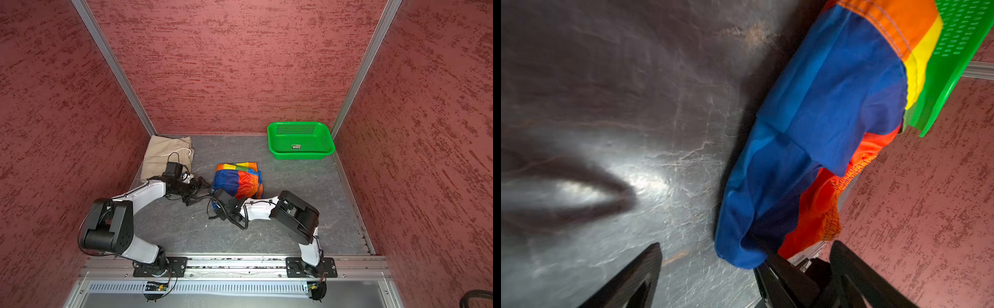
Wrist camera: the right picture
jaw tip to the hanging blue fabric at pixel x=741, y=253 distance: 54 millimetres.
